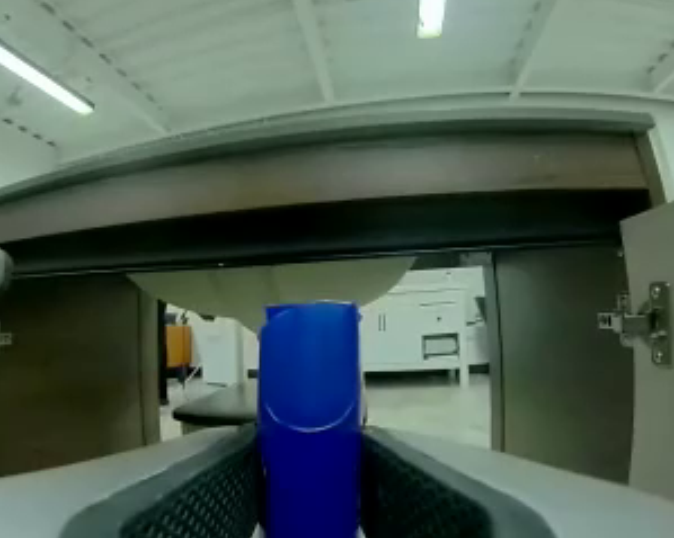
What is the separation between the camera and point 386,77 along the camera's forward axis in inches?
120.36

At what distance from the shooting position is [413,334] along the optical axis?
2.506 m

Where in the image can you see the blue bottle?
[312, 509]

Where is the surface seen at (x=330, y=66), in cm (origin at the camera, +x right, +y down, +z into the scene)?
(-4.5, -187.9, 286.2)

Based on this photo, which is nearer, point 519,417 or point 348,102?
point 519,417

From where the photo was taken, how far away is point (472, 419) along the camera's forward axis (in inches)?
65.73

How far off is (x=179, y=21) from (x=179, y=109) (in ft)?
4.118

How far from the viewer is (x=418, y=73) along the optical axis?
9.835 ft

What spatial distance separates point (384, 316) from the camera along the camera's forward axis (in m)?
2.537

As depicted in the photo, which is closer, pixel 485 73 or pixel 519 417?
pixel 519 417

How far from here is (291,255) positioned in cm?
26.7

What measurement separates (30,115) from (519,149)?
471.4 centimetres

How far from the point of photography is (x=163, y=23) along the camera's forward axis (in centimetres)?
209.0

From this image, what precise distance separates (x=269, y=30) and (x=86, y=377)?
2.832 m

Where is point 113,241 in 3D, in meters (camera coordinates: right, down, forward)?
(-0.204, -0.025, 0.273)

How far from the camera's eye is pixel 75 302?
46.8 cm

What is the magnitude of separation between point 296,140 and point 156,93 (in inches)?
142.85
